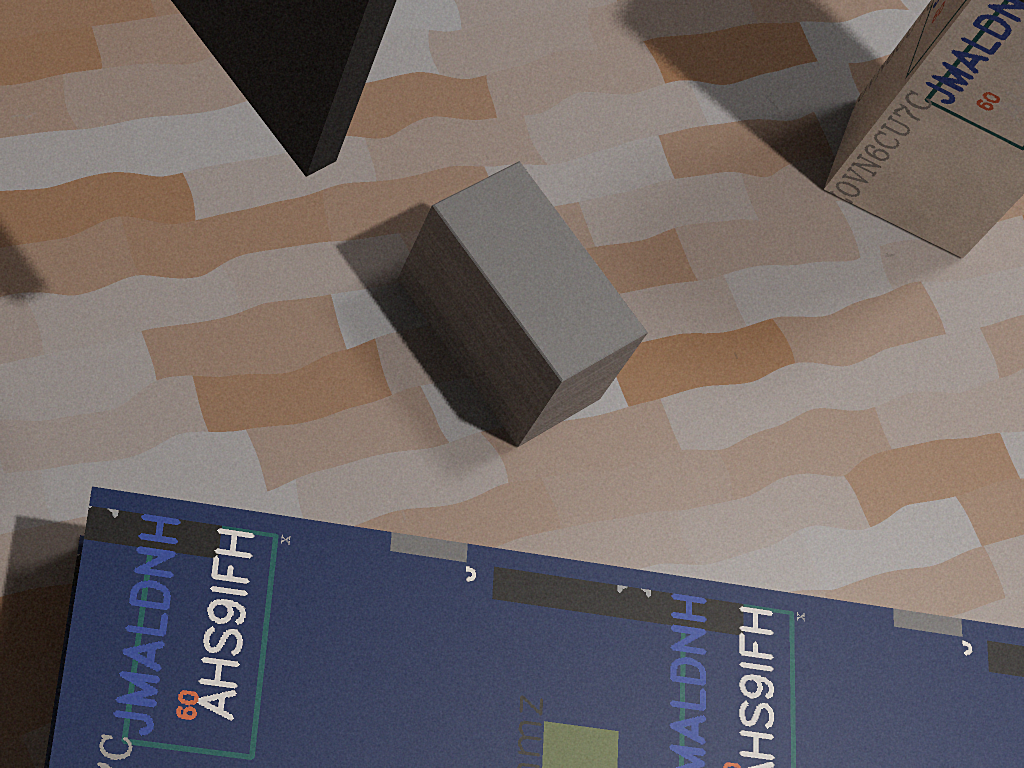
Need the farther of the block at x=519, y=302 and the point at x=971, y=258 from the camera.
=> point at x=971, y=258
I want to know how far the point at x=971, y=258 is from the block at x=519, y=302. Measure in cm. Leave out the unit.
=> 16.6
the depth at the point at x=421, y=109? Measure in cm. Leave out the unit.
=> 58.9
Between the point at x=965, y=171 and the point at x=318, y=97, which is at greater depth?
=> point at x=965, y=171
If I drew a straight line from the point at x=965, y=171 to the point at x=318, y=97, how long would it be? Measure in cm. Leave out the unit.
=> 23.5
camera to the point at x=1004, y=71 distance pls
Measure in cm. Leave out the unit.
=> 54.9
